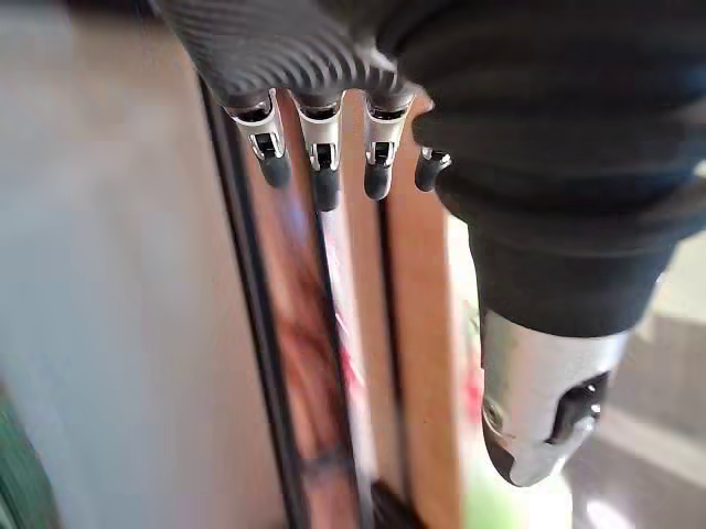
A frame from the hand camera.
How much further away from here is the spot at pixel 501,447 than the spot at pixel 469,55 (millimetres)?
Answer: 44
How much further away from here is the spot at pixel 571,387 than the spot at pixel 652,83 (millimetres)?
Answer: 34
distance camera the spot at pixel 420,117
(in millimetres)
Answer: 66
Estimate the camera's range to the spot at pixel 348,49. (in millimetres)
Answer: 66
What is the depth value of the spot at pixel 501,305 (millimetres)?
Answer: 74
Please give distance of the spot at pixel 501,447 from the spot at pixel 420,117. (in millimetres)
Answer: 88
What's the distance between the spot at pixel 652,83 and the spot at pixel 469,55 (millimetres)?
Answer: 24
